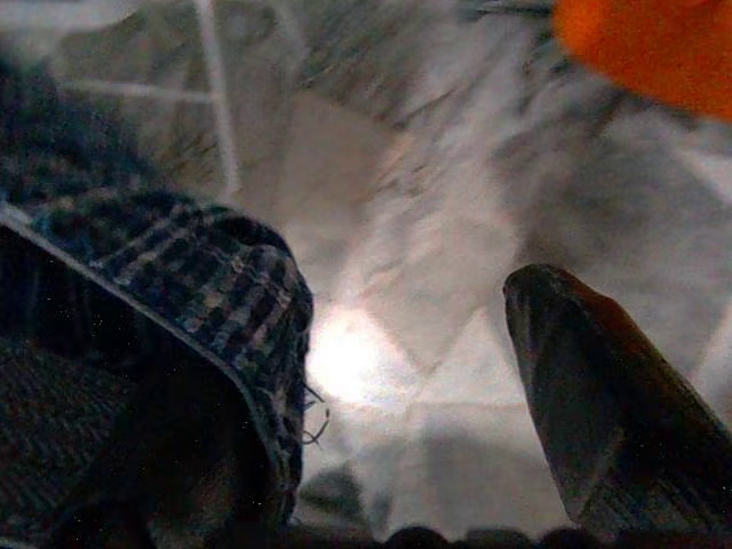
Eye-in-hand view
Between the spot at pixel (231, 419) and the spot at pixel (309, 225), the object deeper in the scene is the spot at pixel (309, 225).
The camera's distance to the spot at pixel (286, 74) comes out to 1030 mm.
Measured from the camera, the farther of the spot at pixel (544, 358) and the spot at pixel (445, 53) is the spot at pixel (445, 53).
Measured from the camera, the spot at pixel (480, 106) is 881 mm away.
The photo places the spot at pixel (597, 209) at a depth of 790 mm.
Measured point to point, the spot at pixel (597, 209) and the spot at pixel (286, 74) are 707 mm apart.
